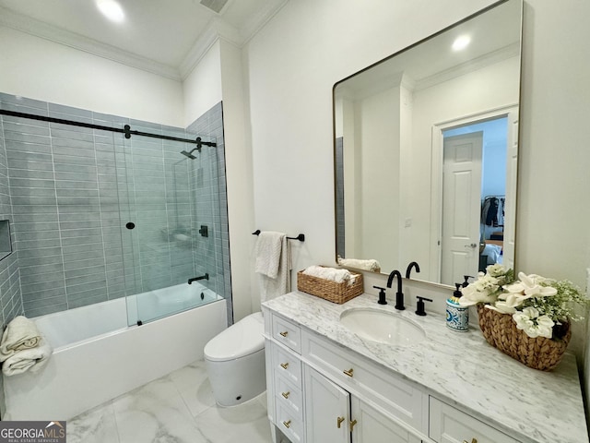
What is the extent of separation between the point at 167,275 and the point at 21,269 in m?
1.10

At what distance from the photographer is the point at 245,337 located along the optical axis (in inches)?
67.8

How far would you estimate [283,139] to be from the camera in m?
1.78

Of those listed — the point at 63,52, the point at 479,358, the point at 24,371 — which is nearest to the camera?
the point at 479,358

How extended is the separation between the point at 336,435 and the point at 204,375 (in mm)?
1413

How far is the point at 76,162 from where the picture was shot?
2227mm

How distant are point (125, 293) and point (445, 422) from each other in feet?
8.36

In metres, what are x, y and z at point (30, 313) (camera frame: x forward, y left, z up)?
(2.04, 2.26, -0.79)

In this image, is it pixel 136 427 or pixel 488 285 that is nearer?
pixel 488 285

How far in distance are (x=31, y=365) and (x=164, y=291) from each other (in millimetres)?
952

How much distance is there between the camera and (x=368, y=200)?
1356 mm

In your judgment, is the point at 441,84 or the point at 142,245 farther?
the point at 142,245

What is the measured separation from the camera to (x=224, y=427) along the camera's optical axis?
1.49 m

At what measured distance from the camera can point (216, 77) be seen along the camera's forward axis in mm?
2123

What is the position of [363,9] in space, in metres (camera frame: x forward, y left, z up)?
(1.25, -0.36, 1.11)

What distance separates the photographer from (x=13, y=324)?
1.55 m

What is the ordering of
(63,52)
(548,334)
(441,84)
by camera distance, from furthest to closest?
(63,52) → (441,84) → (548,334)

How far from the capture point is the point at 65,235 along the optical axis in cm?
219

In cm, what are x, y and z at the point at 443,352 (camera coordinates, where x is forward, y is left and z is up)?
(83, -52, -45)

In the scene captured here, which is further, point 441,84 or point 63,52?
point 63,52

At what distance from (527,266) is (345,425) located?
92cm

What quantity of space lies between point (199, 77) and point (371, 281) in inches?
98.2

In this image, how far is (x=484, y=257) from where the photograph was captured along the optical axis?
98 centimetres
